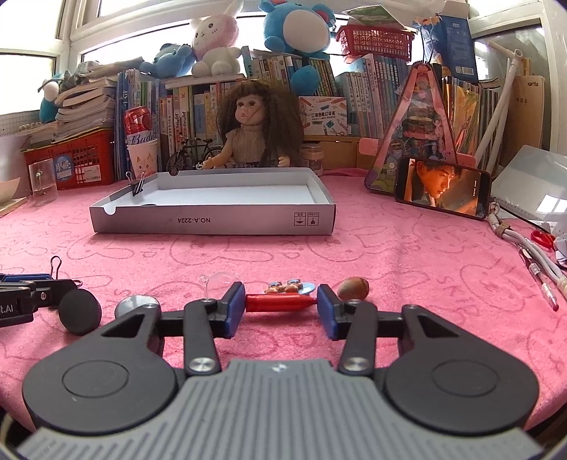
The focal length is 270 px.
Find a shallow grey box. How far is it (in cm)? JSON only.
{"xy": [254, 211], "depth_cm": 27.6}
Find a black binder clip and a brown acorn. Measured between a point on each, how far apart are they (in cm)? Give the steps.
Black binder clip: pixel (136, 185), depth ≈ 39.3 cm
Brown acorn: pixel (355, 286), depth ≈ 17.3 cm
Offset in the image plane ≈ 31.0 cm
Depth offset = 39.3 - 17.3 = 22.0 cm
Total distance = √(offset in the image plane² + depth offset²) = √(31.0² + 22.0²) = 38.0 cm
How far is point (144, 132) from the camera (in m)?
0.524
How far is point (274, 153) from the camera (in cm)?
52.4
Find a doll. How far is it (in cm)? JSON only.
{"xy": [258, 120], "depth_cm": 51.1}
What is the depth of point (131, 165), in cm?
60.5
